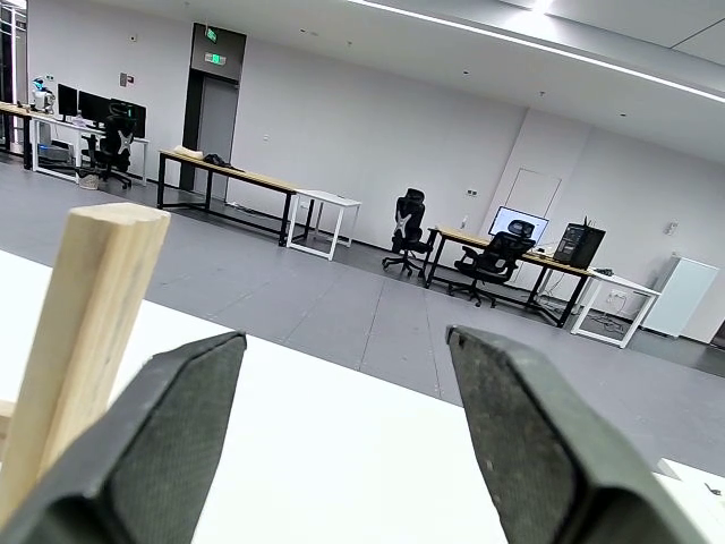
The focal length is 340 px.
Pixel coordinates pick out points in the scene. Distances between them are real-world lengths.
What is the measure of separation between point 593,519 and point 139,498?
7.1 cm

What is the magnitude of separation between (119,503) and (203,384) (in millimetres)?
28

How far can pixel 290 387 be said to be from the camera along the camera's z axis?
15.92 inches

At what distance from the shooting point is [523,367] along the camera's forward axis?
0.07 metres

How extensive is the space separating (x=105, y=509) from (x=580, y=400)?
78 millimetres

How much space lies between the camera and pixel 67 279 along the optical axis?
107 millimetres

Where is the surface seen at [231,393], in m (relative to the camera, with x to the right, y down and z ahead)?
(-0.035, 0.027, 0.096)

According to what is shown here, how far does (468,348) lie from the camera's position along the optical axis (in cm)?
8.8

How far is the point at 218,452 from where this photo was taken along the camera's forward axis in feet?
0.28

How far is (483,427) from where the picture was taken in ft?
0.26

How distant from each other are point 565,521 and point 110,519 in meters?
0.07

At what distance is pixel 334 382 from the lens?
432mm

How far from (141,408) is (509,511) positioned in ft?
0.24

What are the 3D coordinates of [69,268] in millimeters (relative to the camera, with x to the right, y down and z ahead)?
(-90, -10, 106)

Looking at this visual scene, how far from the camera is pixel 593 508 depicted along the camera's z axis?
51 mm

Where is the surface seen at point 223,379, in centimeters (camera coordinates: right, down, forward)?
(-3.5, 2.1, 8.9)

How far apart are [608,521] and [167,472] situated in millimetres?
73

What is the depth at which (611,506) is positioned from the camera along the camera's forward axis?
0.05 meters
